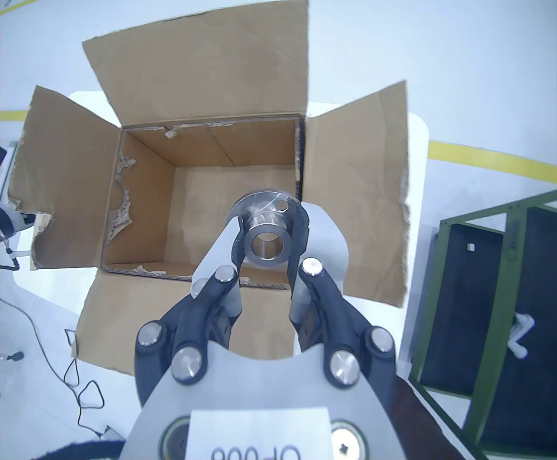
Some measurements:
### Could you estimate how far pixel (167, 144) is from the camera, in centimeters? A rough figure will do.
In this image, the depth of pixel (167, 144) is roughly 38 cm.

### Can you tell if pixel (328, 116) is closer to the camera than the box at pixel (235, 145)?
Yes.

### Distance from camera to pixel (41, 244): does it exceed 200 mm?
Yes.

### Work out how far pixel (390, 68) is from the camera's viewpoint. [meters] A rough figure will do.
Pixel (390, 68) is at a depth of 1.05 m.

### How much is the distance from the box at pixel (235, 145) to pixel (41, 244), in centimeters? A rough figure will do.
The Euclidean distance from the box at pixel (235, 145) to pixel (41, 244) measures 31 cm.

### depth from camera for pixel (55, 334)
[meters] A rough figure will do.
Looking through the camera, pixel (55, 334) is about 1.15 m away.

